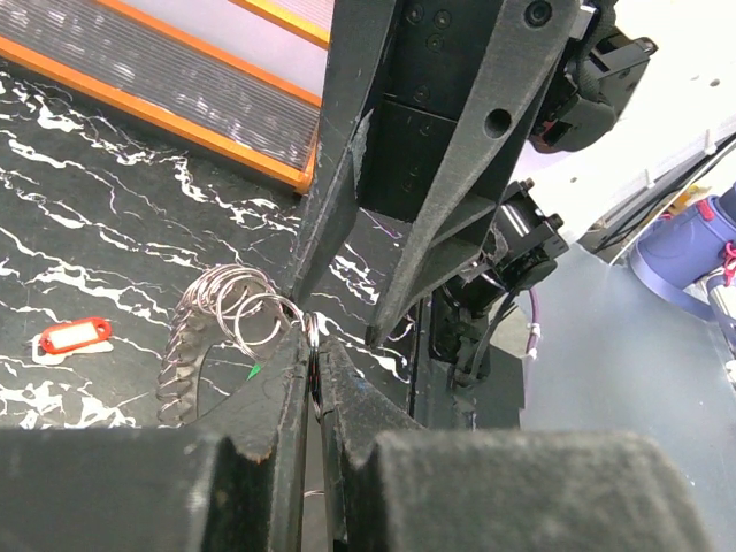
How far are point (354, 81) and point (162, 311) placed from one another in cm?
29.7

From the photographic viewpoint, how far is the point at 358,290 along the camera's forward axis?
516mm

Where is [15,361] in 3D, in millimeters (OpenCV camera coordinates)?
(-243, 59, 318)

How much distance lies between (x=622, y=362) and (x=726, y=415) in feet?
0.572

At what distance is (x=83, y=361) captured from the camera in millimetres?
340

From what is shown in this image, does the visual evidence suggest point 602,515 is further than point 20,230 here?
No

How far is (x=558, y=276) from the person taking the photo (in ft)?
2.350

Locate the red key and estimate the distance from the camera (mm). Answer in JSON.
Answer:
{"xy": [76, 335], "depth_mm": 346}

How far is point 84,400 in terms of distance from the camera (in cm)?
32.5

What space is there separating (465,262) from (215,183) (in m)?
0.381

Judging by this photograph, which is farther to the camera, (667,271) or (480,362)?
(667,271)

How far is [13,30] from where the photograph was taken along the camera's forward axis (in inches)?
19.69

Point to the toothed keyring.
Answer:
(174, 366)

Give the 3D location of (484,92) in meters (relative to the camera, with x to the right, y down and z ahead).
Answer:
(0.036, -0.057, 0.158)

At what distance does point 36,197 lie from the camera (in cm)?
40.0

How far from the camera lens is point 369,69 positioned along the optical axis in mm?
165

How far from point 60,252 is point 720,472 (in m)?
0.751

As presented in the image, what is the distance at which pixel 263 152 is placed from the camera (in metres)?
0.562

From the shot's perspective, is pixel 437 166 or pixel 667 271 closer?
pixel 437 166
